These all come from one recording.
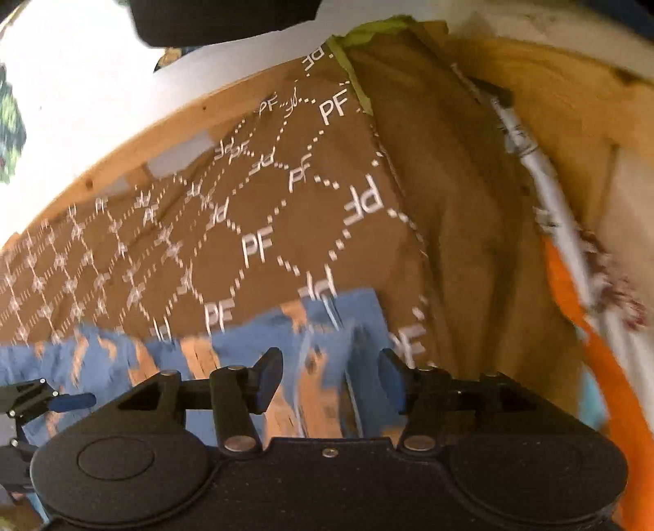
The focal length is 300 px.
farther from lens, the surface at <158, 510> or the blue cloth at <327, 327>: blue cloth at <327, 327>
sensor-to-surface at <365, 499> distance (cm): 4.0
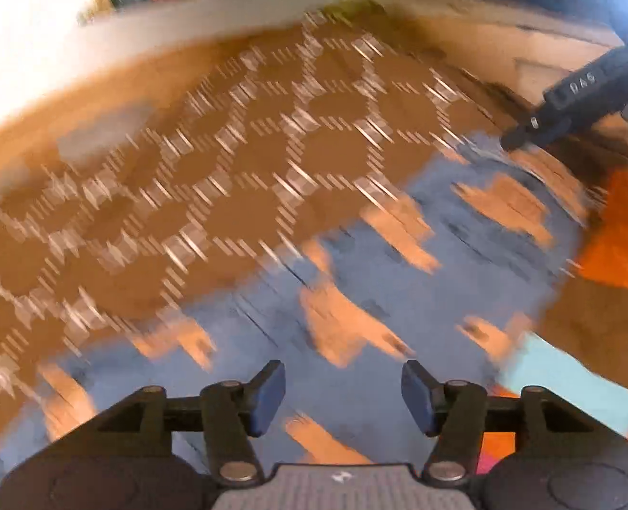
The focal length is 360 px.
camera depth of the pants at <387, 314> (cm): 21.7
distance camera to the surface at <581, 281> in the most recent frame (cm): 19.4
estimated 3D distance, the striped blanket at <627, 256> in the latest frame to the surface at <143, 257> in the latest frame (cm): 36.9
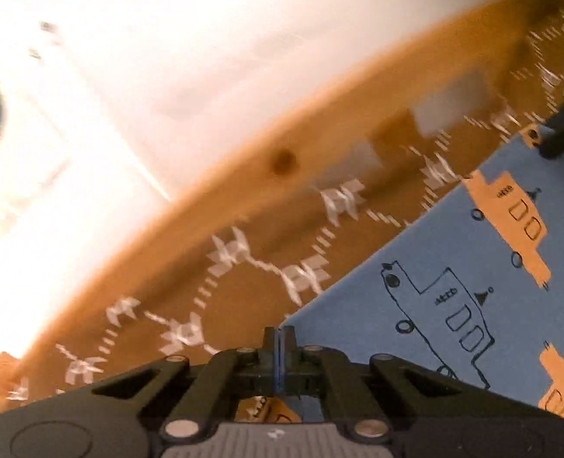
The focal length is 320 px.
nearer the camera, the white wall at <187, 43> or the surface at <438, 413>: surface at <438, 413>
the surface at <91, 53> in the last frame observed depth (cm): 24.0
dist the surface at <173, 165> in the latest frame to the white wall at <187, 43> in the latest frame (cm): 12.8
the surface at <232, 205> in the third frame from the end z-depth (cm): 26.7
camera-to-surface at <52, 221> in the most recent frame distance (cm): 29.7
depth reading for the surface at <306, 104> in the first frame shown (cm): 24.5
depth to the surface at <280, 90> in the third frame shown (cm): 31.2
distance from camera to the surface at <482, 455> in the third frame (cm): 4.2
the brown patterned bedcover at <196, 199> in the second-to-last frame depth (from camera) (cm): 28.9
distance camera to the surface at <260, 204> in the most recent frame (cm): 27.2
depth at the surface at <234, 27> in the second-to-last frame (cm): 43.3
